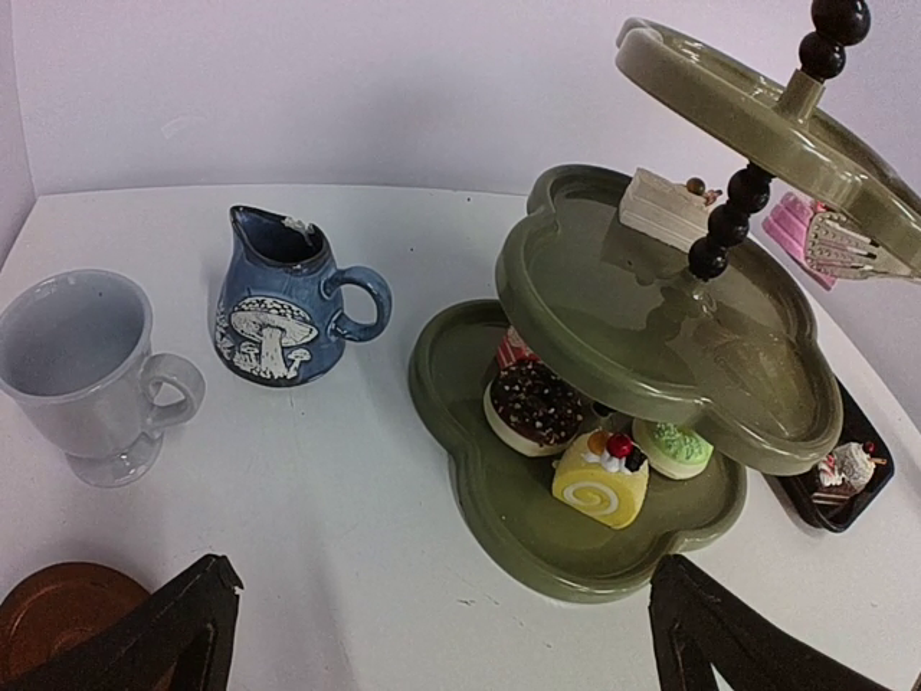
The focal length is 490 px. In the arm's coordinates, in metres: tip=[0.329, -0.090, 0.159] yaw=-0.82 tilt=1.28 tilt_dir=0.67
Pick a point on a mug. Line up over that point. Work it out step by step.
Mug: pixel (81, 373)
Going straight down, the gripper lands at: (360, 678)
Gap right in the picture ≈ -0.179 m
Gap up in the picture ≈ 0.115 m
Picture right, in the arm's axes = (cos(yaw), sin(yaw)) = (cos(-0.82), sin(-0.82)) = (0.682, -0.731)
Picture up, in the arm's axes = (-sin(yaw), cos(yaw)) = (0.731, 0.682)
Move = gap right × picture right + gap up × picture up = -0.179 × (0.682, -0.731) + 0.115 × (0.731, 0.682) = (-0.038, 0.209) m
New position = tip + move = (0.329, -0.090) + (-0.038, 0.209) = (0.291, 0.119) m
Length of the move = √((-0.038)² + 0.209²) = 0.212 m
Lined up already (within 0.02 m)? 0.212 ≥ 0.02, so no
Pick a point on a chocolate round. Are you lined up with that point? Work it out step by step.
Chocolate round: pixel (533, 399)
Going straight down, the gripper lands at: (360, 678)
Gap right in the picture ≈ 0.092 m
Gap up in the picture ≈ 0.174 m
Picture right, in the arm's axes = (cos(yaw), sin(yaw)) = (cos(-0.82), sin(-0.82)) = (0.682, -0.731)
Picture up, in the arm's axes = (-sin(yaw), cos(yaw)) = (0.731, 0.682)
Move = gap right × picture right + gap up × picture up = 0.092 × (0.682, -0.731) + 0.174 × (0.731, 0.682) = (0.190, 0.051) m
New position = tip + move = (0.329, -0.090) + (0.190, 0.051) = (0.519, -0.039) m
Length of the move = √(0.190² + 0.051²) = 0.197 m
Lined up (within 0.02 m)? 0.197 ≥ 0.02, so no
